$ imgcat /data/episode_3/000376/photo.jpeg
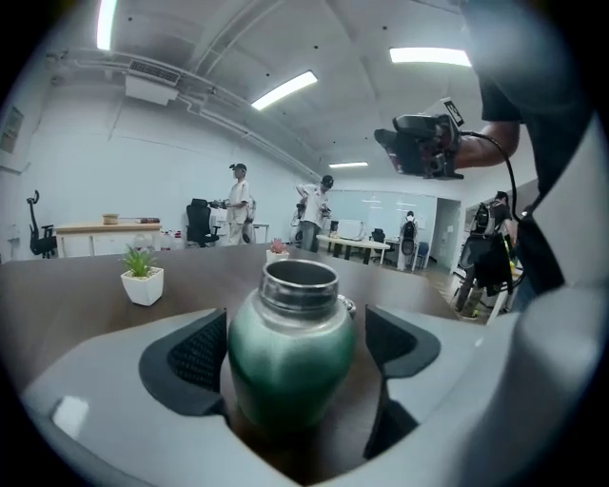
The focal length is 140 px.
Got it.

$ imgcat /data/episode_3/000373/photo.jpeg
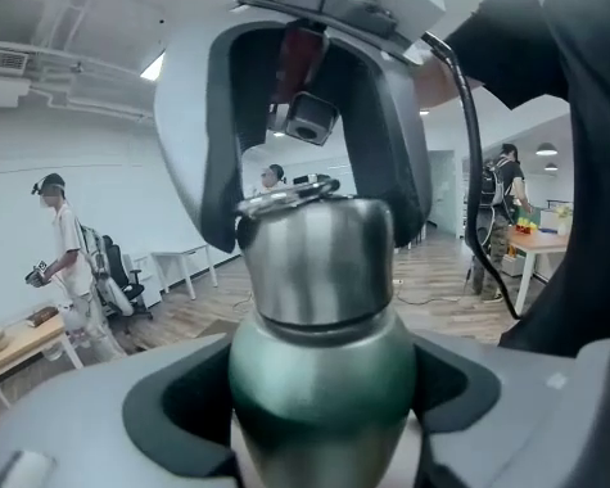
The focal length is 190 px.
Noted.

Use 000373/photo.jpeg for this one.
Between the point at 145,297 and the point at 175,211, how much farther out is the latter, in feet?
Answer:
2.8 feet
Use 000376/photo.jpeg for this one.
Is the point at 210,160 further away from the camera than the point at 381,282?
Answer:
Yes
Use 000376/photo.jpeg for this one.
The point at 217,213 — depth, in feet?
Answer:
10.1 feet
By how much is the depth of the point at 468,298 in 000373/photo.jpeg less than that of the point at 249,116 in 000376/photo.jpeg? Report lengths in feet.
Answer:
3.3 feet
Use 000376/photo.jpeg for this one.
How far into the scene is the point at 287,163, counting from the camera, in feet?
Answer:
15.1 feet
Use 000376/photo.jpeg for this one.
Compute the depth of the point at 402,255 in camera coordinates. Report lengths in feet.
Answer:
11.1 feet
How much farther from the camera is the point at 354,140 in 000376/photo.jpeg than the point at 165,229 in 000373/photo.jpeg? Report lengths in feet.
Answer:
2.6 feet
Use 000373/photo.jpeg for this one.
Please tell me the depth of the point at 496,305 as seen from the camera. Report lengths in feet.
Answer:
5.0 feet
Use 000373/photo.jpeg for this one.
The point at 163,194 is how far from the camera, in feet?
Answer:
10.1 feet
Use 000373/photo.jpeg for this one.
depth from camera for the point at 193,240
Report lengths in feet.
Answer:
12.2 feet
